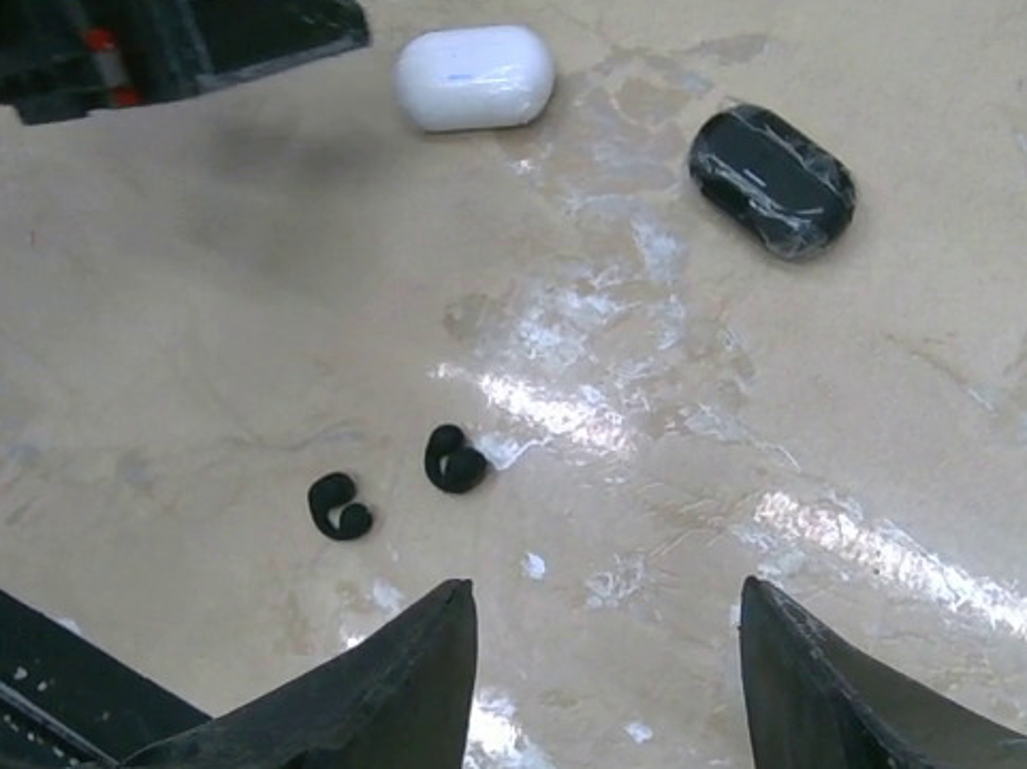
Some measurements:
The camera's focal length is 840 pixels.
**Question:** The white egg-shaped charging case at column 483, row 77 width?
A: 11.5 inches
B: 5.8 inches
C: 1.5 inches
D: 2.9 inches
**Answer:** C

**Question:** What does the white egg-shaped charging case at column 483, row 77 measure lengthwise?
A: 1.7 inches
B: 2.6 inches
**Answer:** B

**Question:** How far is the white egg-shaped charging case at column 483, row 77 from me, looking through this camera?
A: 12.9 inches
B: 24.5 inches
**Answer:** A

